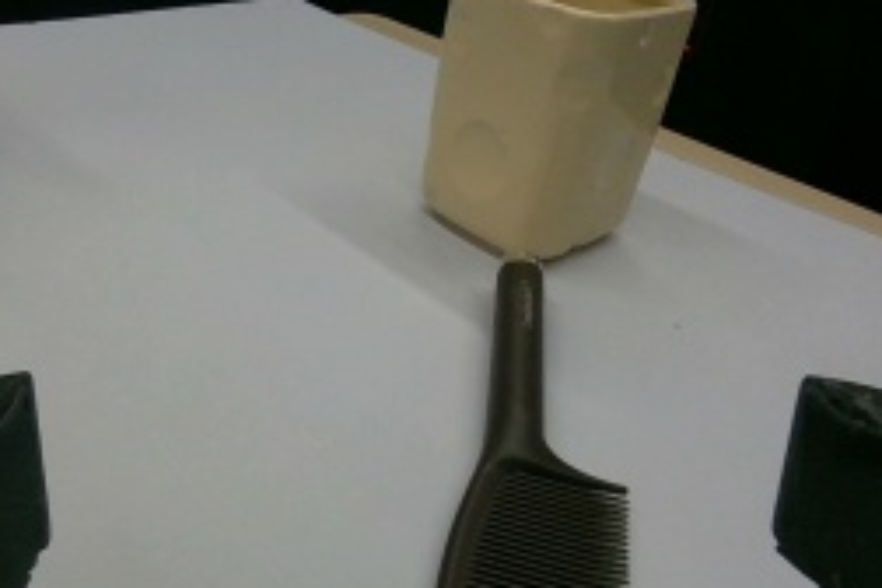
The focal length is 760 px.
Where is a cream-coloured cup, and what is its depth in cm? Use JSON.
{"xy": [565, 33], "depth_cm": 28.0}
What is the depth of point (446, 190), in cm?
35.3
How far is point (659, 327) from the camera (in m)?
0.314
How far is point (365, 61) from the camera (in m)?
0.564
